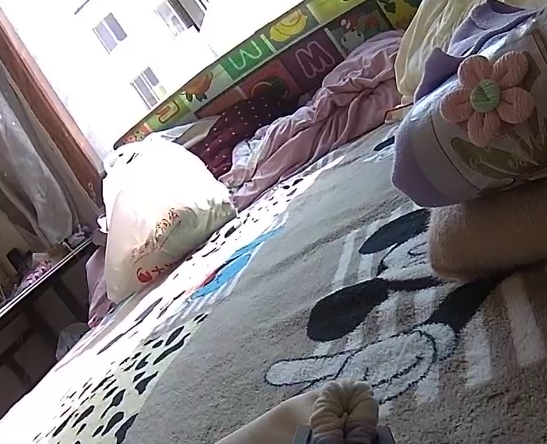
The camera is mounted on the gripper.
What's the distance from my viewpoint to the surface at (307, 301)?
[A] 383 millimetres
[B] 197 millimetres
A
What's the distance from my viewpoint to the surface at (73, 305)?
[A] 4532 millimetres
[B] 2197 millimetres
B
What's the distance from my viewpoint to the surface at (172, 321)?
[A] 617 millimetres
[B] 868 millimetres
A
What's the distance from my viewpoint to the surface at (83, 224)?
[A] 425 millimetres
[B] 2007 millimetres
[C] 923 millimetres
B
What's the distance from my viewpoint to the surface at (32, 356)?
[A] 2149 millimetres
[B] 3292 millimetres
A
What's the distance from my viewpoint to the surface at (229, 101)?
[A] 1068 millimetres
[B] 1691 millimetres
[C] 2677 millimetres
B
